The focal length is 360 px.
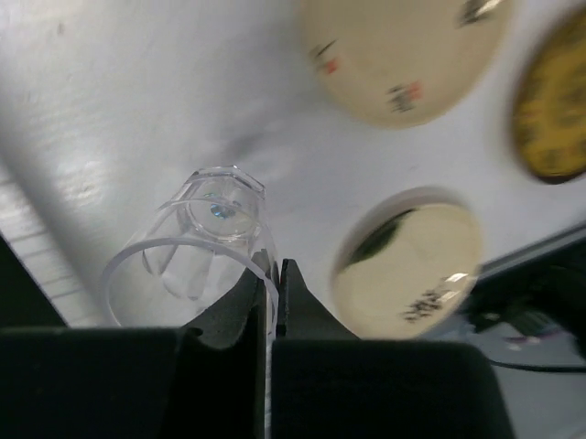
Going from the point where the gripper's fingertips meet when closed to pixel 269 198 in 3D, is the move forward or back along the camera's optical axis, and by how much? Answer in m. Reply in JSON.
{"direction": "forward", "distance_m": 0.112}

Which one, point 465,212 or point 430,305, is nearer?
point 465,212

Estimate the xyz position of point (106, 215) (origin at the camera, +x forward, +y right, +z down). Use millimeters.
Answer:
(231, -120, -4)

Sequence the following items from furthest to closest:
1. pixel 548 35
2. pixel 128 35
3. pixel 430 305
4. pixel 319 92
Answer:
pixel 430 305 → pixel 548 35 → pixel 319 92 → pixel 128 35

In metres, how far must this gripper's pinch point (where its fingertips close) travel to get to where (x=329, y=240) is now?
0.151

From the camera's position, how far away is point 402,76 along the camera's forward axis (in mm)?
244

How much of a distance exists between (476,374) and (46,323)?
24.0cm

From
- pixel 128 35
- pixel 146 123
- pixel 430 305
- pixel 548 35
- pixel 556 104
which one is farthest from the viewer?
pixel 430 305

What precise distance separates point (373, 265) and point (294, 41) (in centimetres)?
19.3

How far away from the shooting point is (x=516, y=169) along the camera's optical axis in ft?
1.066

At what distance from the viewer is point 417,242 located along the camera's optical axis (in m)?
0.322

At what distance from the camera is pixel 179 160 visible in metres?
0.229

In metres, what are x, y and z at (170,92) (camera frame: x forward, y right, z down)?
(0.210, -0.071, -0.076)

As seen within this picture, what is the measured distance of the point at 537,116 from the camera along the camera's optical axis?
0.976 ft

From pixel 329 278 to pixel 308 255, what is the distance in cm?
3.5

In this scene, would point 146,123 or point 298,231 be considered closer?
point 146,123

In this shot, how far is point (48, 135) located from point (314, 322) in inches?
7.82

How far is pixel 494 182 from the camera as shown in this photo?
32.3 centimetres

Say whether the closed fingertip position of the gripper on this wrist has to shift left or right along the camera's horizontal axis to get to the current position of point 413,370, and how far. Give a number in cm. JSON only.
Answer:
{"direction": "right", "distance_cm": 1.7}

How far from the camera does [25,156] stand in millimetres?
201

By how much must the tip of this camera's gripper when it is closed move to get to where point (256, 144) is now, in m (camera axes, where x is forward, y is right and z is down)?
(0.091, -0.017, -0.069)

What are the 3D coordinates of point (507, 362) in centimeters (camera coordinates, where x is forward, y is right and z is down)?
(48.1, 29.3, 19.1)

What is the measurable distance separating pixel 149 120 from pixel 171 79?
0.090 ft

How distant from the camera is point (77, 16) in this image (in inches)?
7.11

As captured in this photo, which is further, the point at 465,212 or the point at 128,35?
the point at 465,212

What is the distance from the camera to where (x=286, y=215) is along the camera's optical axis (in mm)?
272
